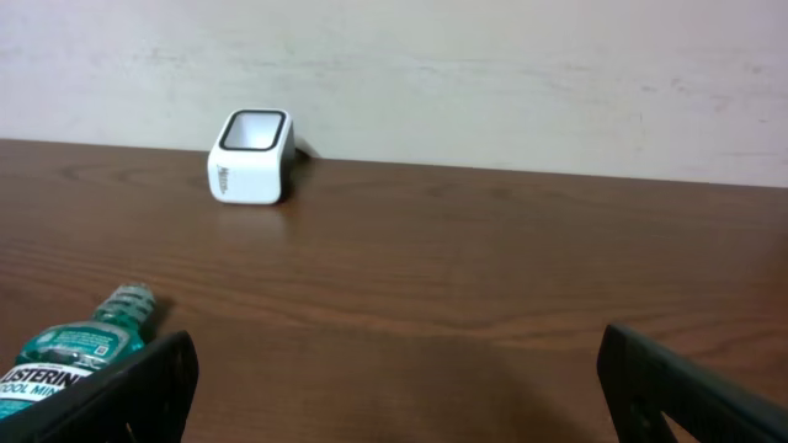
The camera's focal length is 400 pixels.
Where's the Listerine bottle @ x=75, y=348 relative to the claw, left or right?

left

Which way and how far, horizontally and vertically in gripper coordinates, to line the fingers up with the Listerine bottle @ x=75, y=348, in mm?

193 to the left / 101 down

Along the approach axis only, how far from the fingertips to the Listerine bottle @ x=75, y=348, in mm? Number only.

114

